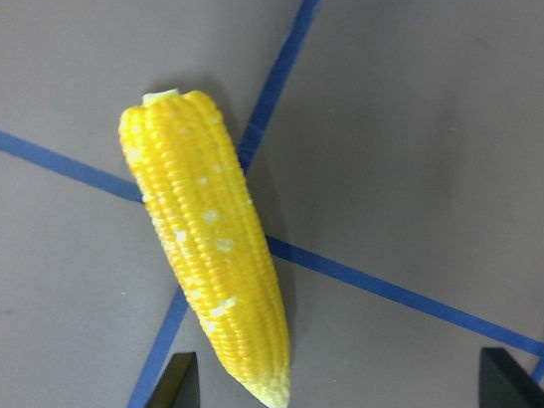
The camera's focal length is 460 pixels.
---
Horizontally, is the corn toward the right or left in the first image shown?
left
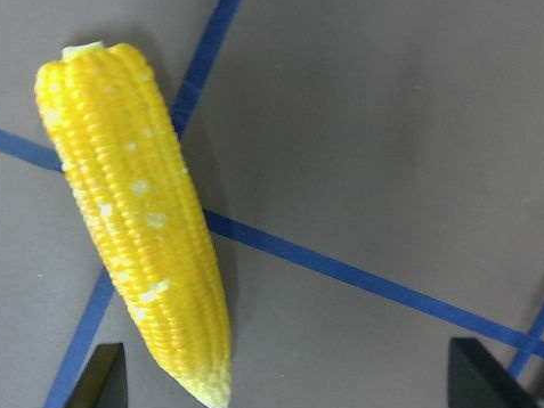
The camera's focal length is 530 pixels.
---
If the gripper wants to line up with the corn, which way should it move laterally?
left
